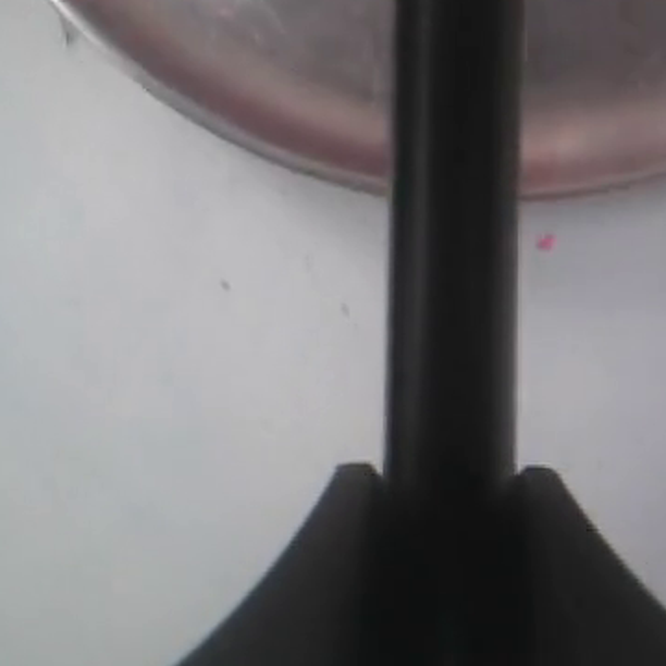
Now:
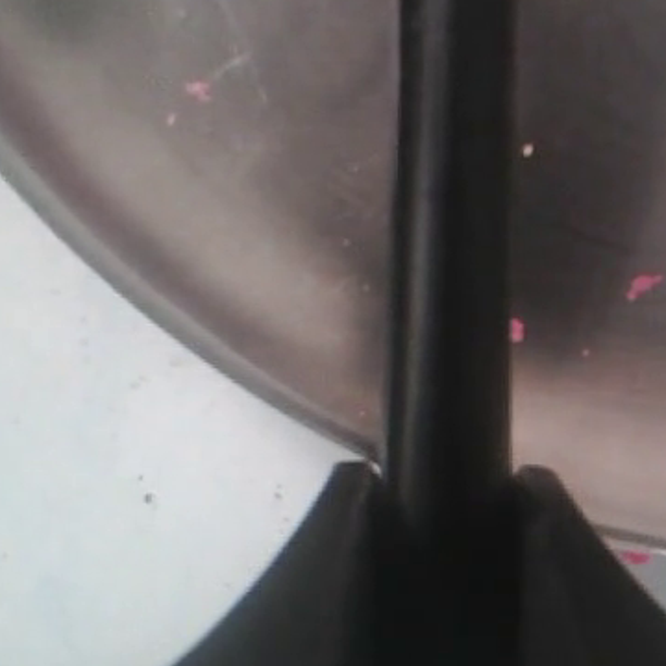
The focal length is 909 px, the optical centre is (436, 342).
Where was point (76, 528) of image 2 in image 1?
[179, 327]
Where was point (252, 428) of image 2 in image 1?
[277, 233]
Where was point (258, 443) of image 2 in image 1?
[282, 242]
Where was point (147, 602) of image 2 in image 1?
[230, 369]
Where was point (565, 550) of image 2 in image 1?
on the gripper
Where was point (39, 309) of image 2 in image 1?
[137, 185]
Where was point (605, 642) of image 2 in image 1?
on the gripper
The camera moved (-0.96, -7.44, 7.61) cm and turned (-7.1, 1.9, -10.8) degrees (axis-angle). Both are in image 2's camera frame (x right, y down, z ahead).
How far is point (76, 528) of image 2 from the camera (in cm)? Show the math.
In image 1: (179, 327)
Lens distortion: small
With the camera's turn undone = (179, 327) rotated by (7.1, -1.9, 10.8) degrees = (161, 161)
Shift in y = 161 - 528 = -367 px
Pixels from centre = 161 - 342 = -181 px
Depth = (focal length · move down - pixels from centre · move ahead) / shift = (909 · (-7.44) - (-181) · 7.61) / (-367) = (-6762.96 - (-1377.41)) / (-367) = -5385.55 / (-367) = 14.7 cm
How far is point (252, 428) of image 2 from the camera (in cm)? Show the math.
In image 1: (277, 233)
Lens distortion: small
With the camera's turn undone = (277, 233) rotated by (7.1, -1.9, 10.8) degrees = (276, 84)
Shift in y = 84 - 428 = -344 px
Pixels from centre = 84 - 342 = -258 px
Depth = (focal length · move down - pixels from centre · move ahead) / shift = (909 · (-7.44) - (-258) · 7.61) / (-344) = (-6762.96 - (-1963.38)) / (-344) = -4799.58 / (-344) = 14.0 cm
